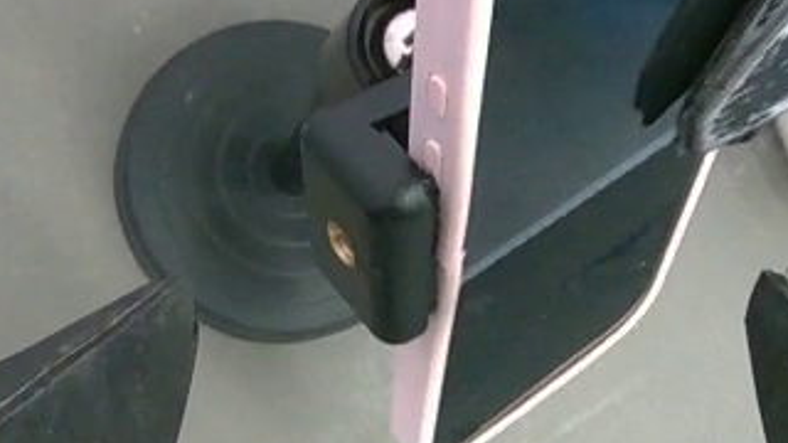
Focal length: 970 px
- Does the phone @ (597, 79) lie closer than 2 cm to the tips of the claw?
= no
